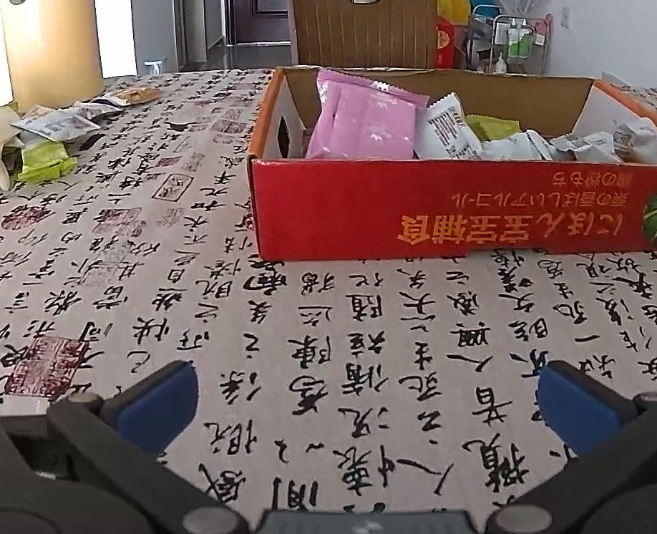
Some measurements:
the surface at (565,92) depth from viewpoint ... 48.6 centimeters
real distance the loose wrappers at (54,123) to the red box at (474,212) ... 41.5 centimeters
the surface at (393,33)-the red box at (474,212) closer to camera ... the red box at (474,212)
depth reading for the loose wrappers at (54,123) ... 47.7 centimeters
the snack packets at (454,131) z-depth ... 33.6 centimeters
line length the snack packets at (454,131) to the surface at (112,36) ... 276.1 centimeters
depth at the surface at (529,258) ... 33.3 centimeters
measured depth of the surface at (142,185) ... 43.0 centimeters
